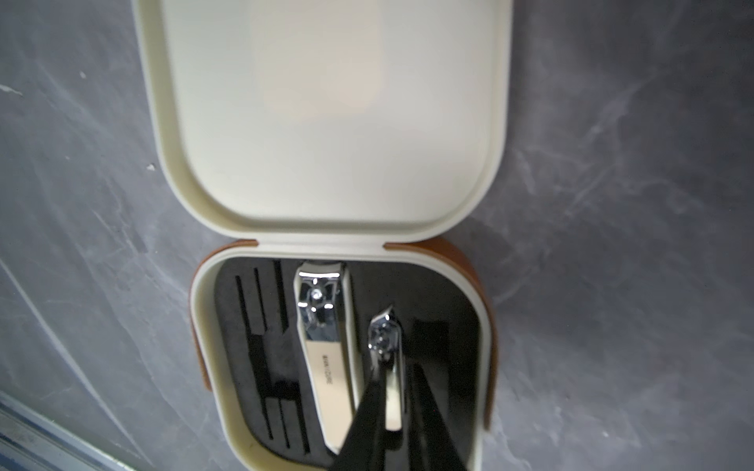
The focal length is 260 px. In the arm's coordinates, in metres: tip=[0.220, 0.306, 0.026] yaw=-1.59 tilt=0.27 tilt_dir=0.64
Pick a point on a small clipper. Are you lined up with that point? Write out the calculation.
Small clipper: pixel (386, 339)
Going straight down, the gripper lands at: (384, 382)
Error right in the image ~ 0.001 m
Error up in the image ~ 0.016 m
Image right, in the arm's axes = (cos(yaw), sin(yaw)) = (cos(-1.59), sin(-1.59)) = (-0.019, -1.000)
Image up, in the arm's axes = (-sin(yaw), cos(yaw)) = (1.000, -0.019)
Move = error right * image right + error up * image up = 0.001 * (-0.019, -1.000) + 0.016 * (1.000, -0.019) = (0.016, -0.001) m
Goal = tip + move = (0.220, 0.306) + (0.016, -0.001) = (0.236, 0.305) m
Distance to move = sqrt(0.016**2 + (-0.001)**2) = 0.016 m
Lined up (within 0.02 m)? 0.016 < 0.02, so yes
